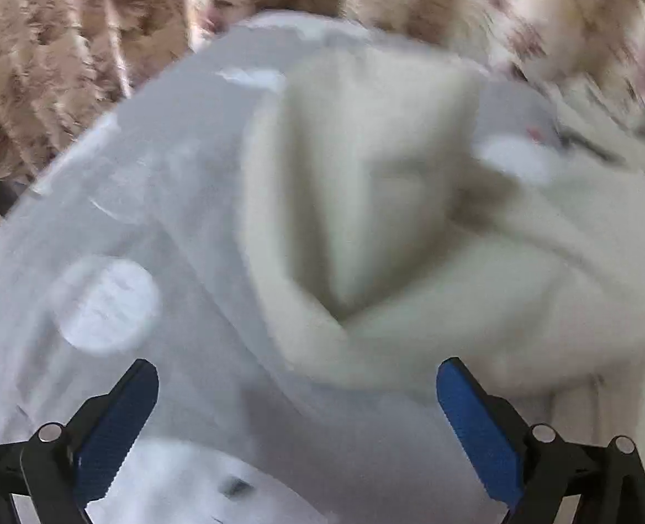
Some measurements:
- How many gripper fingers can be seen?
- Two fingers
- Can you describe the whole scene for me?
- A pale, cream-green cloth lies bunched up on a grey surface patterned with white round spots. Brown and cream patterned fabric runs along the top of the view. A black gripper with blue pads reaches in from the bottom, and the picture is somewhat blurry.
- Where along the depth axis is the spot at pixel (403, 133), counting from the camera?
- 11.2 cm
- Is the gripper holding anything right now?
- No, its two fingers are open with nothing gripped between them.
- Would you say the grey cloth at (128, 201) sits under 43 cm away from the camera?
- Yes
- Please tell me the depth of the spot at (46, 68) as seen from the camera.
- 57.7 cm
